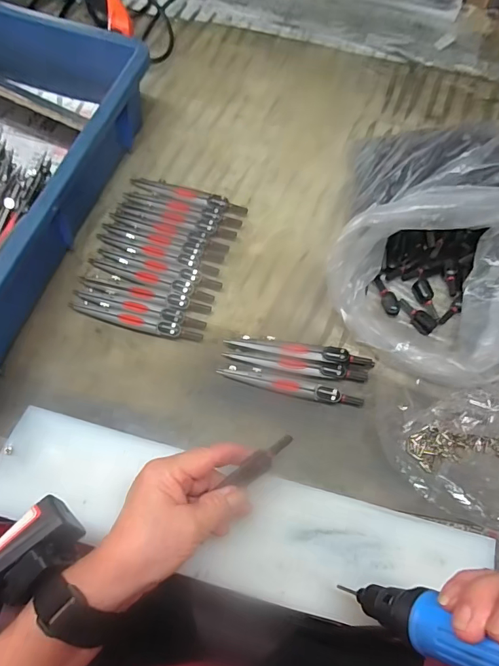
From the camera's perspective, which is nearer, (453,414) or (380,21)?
(453,414)

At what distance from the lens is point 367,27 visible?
2.139 feet

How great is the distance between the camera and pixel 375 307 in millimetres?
436

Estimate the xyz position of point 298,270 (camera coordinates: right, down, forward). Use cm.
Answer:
(4.9, -5.7, 45.6)

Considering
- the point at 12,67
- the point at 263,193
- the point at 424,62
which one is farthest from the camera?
the point at 424,62

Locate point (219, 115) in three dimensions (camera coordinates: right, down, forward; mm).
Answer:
(-39, -248, 570)

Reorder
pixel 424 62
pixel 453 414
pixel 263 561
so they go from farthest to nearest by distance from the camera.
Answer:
pixel 424 62 → pixel 453 414 → pixel 263 561

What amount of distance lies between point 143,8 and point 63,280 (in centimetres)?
42.5

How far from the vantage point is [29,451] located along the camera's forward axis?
13.00 inches

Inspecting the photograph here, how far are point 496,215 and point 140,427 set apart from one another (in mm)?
364

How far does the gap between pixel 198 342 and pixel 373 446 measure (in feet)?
0.604

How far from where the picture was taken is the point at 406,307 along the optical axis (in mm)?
432

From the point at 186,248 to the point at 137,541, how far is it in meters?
0.301

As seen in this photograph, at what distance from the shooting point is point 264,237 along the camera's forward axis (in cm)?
47.7

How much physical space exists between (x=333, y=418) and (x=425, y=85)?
471mm

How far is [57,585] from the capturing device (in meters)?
0.214

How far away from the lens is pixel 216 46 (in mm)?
624

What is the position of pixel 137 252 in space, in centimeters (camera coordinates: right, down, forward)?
(-11.5, -7.5, 44.9)

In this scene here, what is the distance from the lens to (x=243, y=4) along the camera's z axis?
2.200 feet

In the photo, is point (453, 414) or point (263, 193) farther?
point (263, 193)

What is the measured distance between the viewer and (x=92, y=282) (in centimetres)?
42.8

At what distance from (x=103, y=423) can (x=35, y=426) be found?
0.056 meters

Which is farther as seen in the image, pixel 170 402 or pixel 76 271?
pixel 76 271
